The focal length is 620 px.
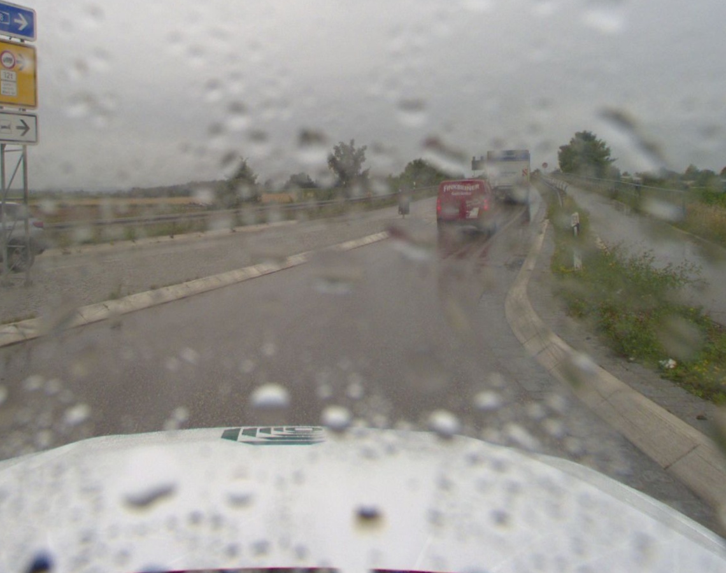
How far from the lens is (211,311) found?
832 cm

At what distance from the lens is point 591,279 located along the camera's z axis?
349 inches

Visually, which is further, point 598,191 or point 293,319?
point 598,191

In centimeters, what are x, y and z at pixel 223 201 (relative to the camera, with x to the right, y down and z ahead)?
(-861, -502, 3646)

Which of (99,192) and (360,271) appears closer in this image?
(99,192)

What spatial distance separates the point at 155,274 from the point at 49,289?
2050mm

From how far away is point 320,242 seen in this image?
1706cm

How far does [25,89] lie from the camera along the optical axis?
335 inches

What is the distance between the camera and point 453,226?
2291 centimetres

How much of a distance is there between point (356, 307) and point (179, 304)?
2.86 meters

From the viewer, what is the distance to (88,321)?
24.6 feet

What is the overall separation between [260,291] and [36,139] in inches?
171

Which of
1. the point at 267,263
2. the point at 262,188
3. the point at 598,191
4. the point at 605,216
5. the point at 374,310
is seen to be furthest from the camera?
the point at 598,191

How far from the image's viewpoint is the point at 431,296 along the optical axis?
32.9ft

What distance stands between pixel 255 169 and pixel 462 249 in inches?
749

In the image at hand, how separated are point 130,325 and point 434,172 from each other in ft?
245

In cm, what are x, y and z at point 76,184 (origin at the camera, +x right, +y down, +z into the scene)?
(-452, -152, 898)

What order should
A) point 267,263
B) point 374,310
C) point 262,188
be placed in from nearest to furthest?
point 374,310 → point 267,263 → point 262,188

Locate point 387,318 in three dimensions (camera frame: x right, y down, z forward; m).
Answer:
(0.24, 0.38, 8.07)

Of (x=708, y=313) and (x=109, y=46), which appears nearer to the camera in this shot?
(x=708, y=313)

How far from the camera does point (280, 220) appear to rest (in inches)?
1204

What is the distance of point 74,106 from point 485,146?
35506mm

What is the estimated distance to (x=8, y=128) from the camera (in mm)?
8257
